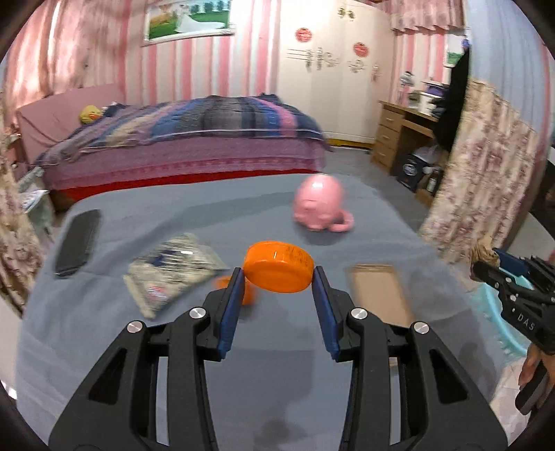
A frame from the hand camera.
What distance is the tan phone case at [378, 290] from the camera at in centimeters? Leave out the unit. 24.9
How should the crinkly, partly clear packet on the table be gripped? Pinch it gently by an edge so that it doesn't get crushed or torn.
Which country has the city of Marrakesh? Morocco
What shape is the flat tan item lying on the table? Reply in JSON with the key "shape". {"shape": "rectangle"}
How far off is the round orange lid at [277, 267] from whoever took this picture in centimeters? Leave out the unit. 10.5
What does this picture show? Black gripper fingers hold a round orange object above a grey table with several items on it, in a room with a bed, a white wardrobe and a wooden desk.
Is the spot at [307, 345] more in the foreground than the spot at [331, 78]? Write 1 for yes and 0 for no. 1
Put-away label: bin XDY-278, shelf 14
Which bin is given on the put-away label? XDY-278
